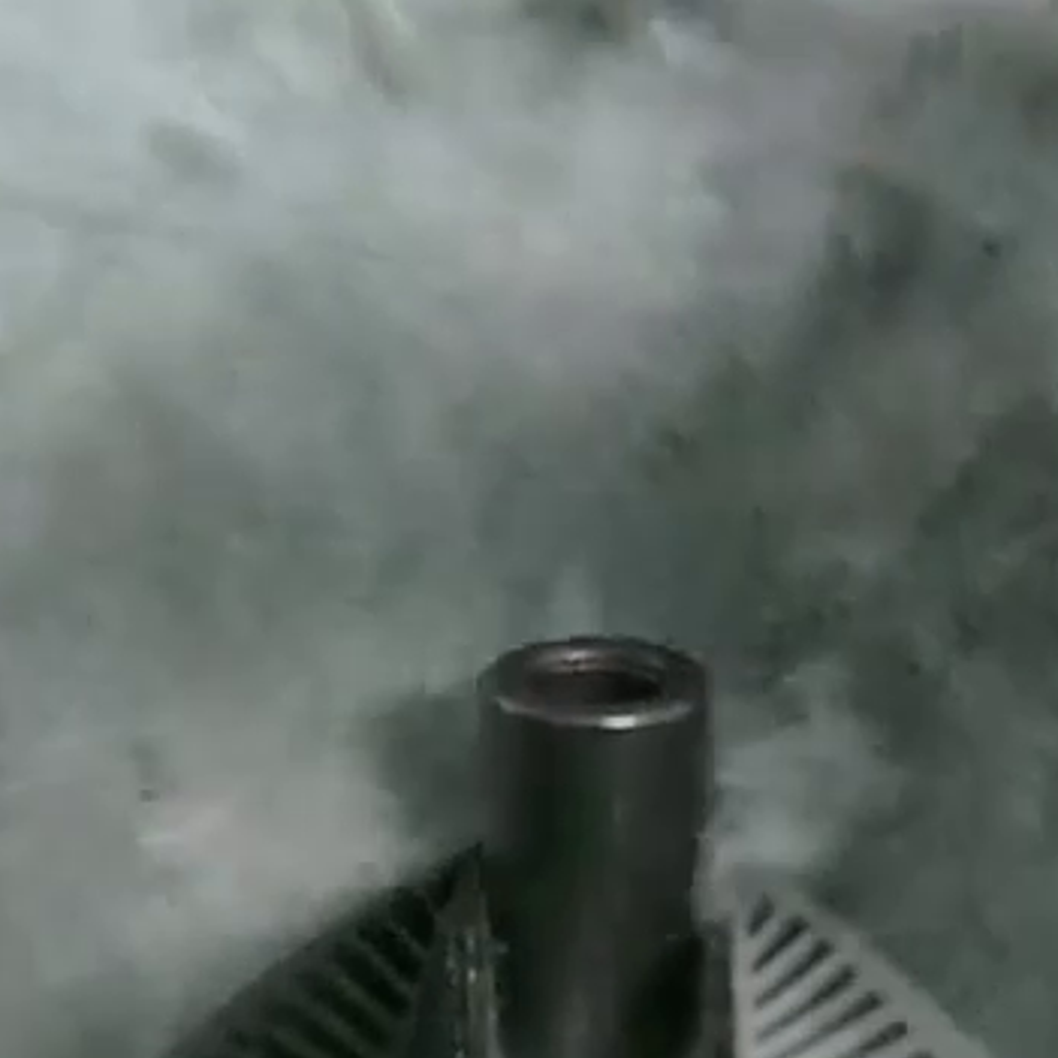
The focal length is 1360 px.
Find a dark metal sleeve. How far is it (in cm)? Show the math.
Position in the image: (595, 842)
Edge pixels: (486, 862), (700, 862)
Size in pixels = 700 - 486 = 214 px
Real size: about 1.8 cm
Distance from the camera = focal length * real size / size in pixels = 1360 * 1.8 / 214 = 11.4 cm
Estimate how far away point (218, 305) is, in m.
0.146
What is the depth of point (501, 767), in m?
0.114
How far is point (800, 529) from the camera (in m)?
0.132
